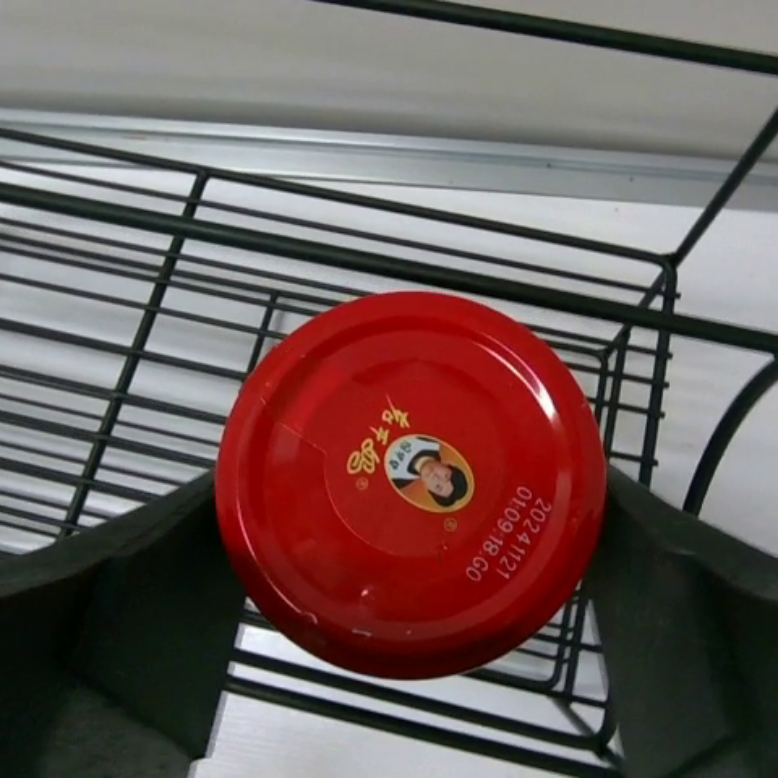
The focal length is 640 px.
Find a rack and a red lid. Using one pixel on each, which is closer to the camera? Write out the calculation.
Rack: pixel (111, 287), depth ≈ 41.6 cm
Red lid: pixel (414, 470), depth ≈ 10.5 cm
Comparison: 10.5 < 41.6
Closer: red lid
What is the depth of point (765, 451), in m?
0.382
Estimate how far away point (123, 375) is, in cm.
25.7
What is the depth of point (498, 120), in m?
0.440
